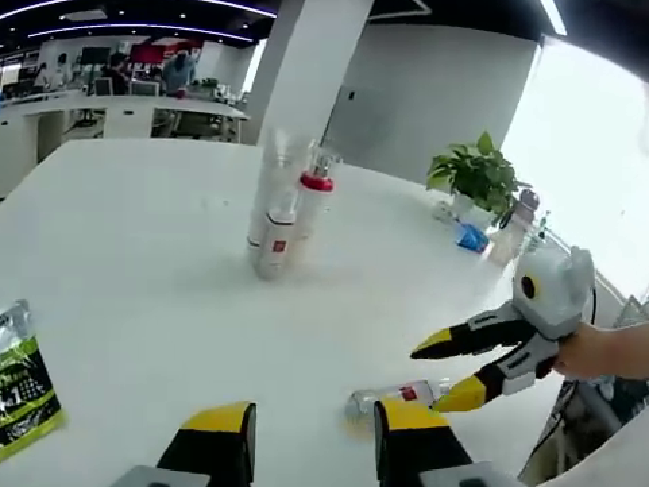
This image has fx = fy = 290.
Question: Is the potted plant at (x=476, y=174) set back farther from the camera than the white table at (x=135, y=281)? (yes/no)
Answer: Yes.

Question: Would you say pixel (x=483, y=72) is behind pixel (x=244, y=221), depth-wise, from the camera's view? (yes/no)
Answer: Yes.

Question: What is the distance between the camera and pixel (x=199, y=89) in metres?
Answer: 3.02

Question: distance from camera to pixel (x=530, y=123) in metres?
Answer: 1.77

